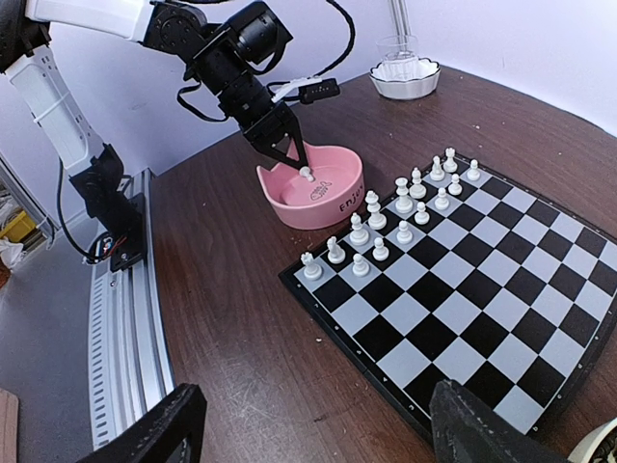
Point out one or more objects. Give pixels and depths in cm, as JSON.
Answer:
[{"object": "pink bowl", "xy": [333, 205], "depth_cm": 37.8}, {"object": "small white dish", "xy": [406, 77], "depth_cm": 57.8}, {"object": "dark wooden table", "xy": [241, 318], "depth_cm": 33.1}, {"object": "board", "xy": [463, 289], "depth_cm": 26.6}]

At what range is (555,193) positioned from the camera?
323 mm

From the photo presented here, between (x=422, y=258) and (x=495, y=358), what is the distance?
12.0 cm

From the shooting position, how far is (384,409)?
231mm

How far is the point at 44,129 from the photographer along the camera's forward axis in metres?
0.338

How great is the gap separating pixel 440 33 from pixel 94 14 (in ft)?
2.306

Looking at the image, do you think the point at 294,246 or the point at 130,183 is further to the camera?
the point at 130,183

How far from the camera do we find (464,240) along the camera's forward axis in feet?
0.989

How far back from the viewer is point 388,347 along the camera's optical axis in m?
0.252

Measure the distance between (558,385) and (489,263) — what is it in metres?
0.130

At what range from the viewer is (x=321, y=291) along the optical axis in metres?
0.310

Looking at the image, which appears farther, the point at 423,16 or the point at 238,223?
the point at 423,16

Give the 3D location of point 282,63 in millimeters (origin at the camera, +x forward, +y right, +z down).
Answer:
(681, -69, -378)

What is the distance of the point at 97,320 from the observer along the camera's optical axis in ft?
1.255

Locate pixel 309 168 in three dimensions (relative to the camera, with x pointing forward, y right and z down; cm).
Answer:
(46.0, -0.5, -8.6)

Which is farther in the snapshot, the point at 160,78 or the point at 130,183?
the point at 130,183

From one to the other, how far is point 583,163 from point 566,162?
0.029m

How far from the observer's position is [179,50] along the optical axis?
316 millimetres
